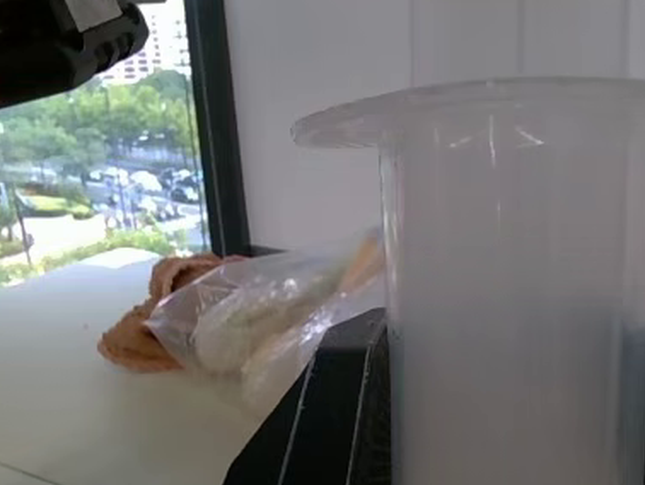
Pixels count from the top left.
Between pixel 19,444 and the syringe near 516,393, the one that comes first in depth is the syringe near 516,393.
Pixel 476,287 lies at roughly 7.7 centimeters from the camera.
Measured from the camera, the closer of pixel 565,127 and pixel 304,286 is pixel 565,127.
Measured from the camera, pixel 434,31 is 8.4 centimeters away.
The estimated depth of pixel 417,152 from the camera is 7.9 centimeters.
